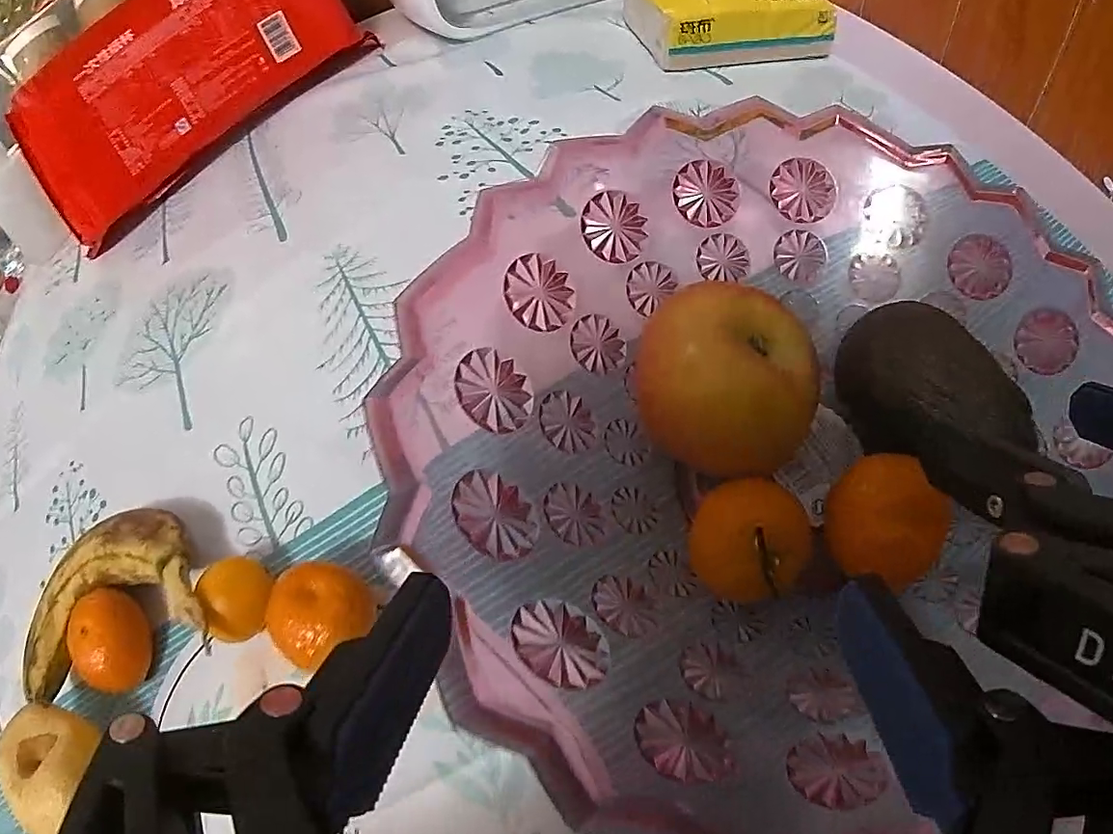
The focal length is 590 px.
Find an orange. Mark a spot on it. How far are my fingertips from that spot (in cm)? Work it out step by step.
Where the fingertips would meet: at (635, 581), depth ≈ 13.1 cm
Orange: at (739, 511), depth ≈ 17.3 cm
Forward = object depth - fingertip depth = 17.3 - 13.1 = 4.2 cm
Right of the fingertips ≈ 3.1 cm
Down from the fingertips ≈ -1.0 cm
Total distance = sqrt(forward^2 + right^2 + down^2) = sqrt(4.2^2 + 3.1^2 + (-1.0)^2) = 5.3 cm
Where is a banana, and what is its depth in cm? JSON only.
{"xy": [139, 546], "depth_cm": 17.3}
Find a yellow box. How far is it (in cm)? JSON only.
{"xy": [713, 14], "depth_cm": 32.0}
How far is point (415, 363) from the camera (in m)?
0.167
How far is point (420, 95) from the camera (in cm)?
35.4
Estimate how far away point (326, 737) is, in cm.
6.6
